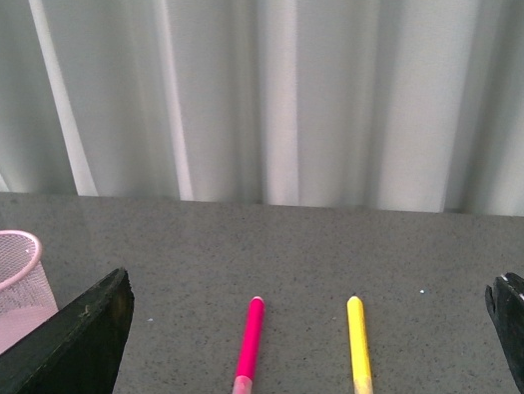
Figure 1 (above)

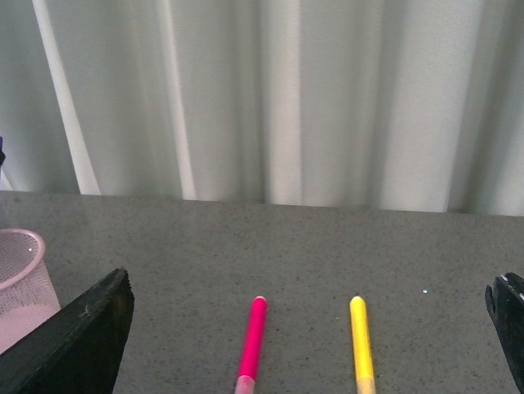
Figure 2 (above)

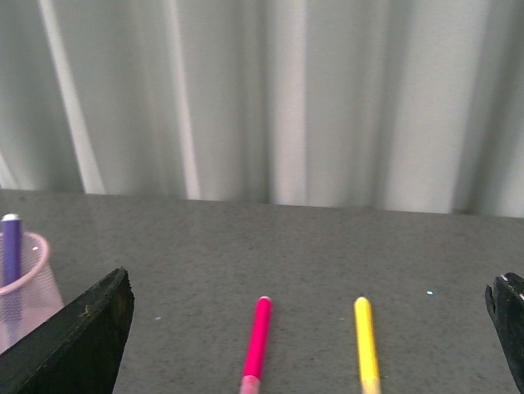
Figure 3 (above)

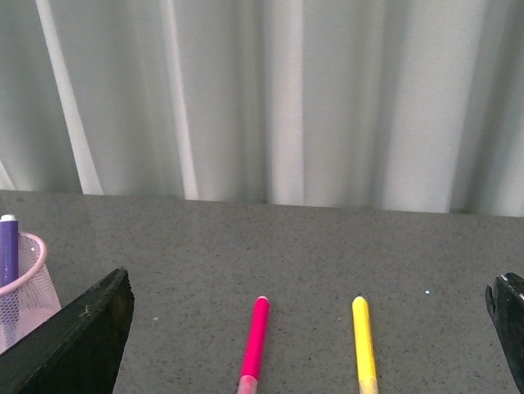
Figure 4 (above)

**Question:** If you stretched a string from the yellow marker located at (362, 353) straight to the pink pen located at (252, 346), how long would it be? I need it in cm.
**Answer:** My estimate is 9.5 centimetres.

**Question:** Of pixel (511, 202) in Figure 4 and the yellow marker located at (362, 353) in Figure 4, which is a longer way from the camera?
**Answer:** Pixel (511, 202) in Figure 4, I'd say.

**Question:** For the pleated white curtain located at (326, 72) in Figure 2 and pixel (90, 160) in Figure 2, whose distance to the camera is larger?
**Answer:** Pixel (90, 160) in Figure 2.

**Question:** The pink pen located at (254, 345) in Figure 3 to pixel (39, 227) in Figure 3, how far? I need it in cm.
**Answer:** Around 34.9 centimetres.

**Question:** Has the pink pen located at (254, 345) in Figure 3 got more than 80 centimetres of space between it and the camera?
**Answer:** No.

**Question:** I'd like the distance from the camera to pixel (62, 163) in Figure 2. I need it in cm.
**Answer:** I'd say 70.1 centimetres.

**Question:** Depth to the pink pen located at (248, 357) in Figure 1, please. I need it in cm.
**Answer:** Somewhere near 41.0 centimetres.

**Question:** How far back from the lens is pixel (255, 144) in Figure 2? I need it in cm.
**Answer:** It's roughly 63.3 centimetres from the lens.

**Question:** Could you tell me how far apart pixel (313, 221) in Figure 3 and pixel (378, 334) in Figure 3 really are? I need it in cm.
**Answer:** roughly 21.1 centimetres

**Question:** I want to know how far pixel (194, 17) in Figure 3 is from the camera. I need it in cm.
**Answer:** It's 52.6 centimetres away.

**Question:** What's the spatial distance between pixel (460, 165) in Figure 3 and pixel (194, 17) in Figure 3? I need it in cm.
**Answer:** Estimated: 37.1 centimetres.

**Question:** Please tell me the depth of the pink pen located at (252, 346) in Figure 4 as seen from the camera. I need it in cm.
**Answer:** The depth is 42.0 centimetres.

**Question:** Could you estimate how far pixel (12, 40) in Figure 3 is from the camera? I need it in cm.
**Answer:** 59.4 centimetres, roughly.

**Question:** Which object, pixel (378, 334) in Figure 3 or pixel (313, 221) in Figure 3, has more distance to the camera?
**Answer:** That would be pixel (313, 221) in Figure 3.

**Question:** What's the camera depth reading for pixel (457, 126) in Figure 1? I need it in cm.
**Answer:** It's 55.9 centimetres away.

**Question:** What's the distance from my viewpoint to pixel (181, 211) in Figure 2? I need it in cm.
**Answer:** It's 65.0 centimetres away.

